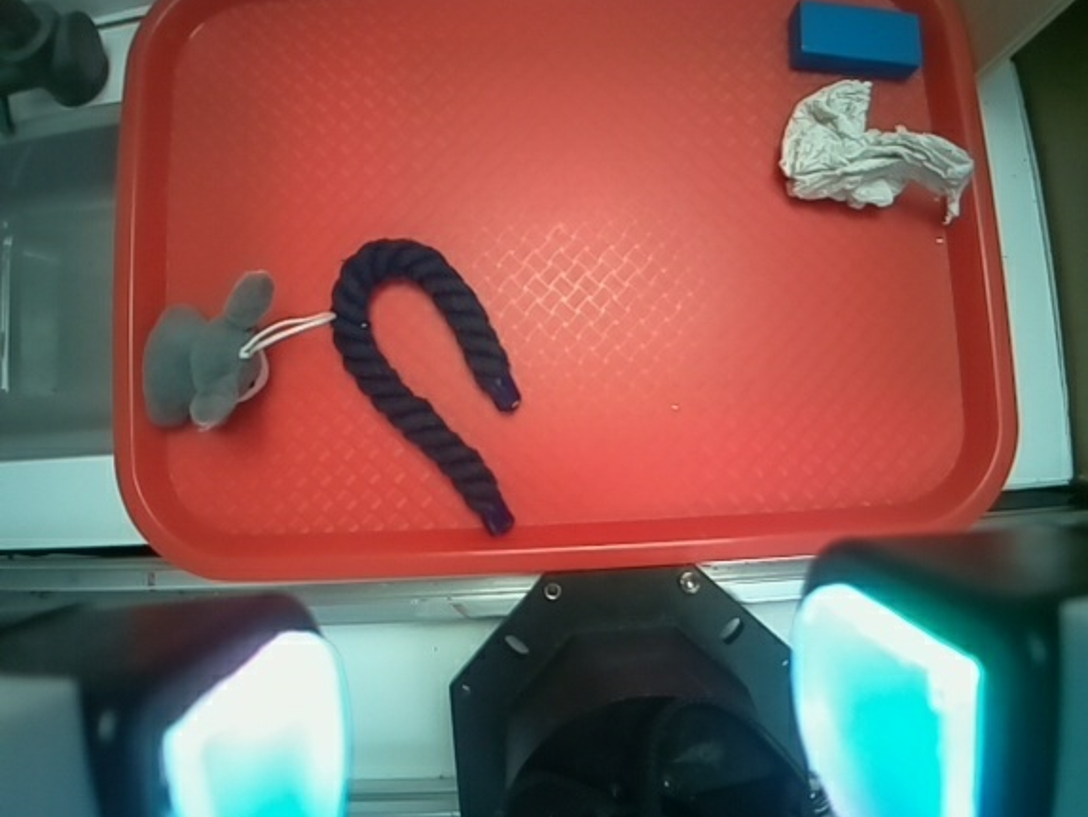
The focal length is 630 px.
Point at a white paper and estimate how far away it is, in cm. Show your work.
Pixel: (865, 154)
Edge pixels: (785, 132), (974, 163)
Size in pixels = sqrt((974 - 785)^2 + (163 - 132)^2) = 192 px
Real size ≈ 8.4 cm
Depth = focal length * real size / size in pixels = 630 * 8.4 / 192 = 27.6 cm
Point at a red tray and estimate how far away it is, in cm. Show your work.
Pixel: (567, 63)
Edge pixels: (116, 268), (997, 247)
Size in pixels = sqrt((997 - 116)^2 + (268 - 247)^2) = 881 px
Real size ≈ 41.5 cm
Depth = focal length * real size / size in pixels = 630 * 41.5 / 881 = 29.7 cm
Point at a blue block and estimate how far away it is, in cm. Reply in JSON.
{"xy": [857, 36], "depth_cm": 29.4}
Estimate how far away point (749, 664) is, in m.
0.263
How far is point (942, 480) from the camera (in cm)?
29.4
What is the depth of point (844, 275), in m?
0.299
